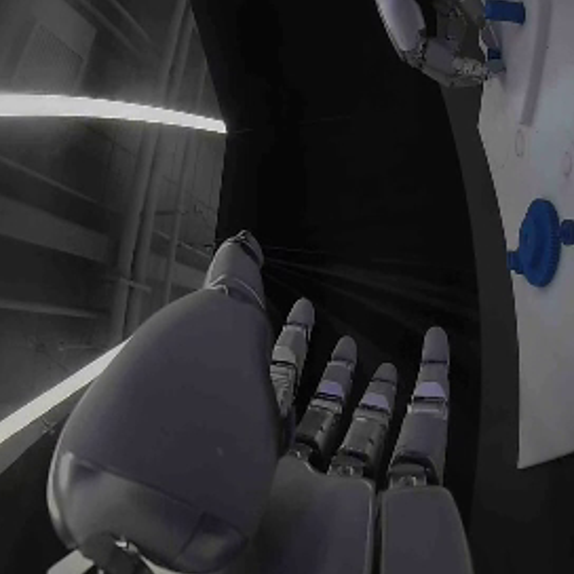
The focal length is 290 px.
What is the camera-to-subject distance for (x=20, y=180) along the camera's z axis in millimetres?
1364

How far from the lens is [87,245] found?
1.91 m

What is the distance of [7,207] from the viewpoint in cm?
128.0

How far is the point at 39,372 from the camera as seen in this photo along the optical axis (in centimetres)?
170.3

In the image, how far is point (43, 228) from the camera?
1.55m

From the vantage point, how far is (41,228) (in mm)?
1533

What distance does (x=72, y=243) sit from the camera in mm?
1783

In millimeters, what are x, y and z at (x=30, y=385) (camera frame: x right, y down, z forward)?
(-2025, 671, 1642)

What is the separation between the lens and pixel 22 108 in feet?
2.96

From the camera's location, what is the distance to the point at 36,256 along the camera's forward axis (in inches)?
62.66
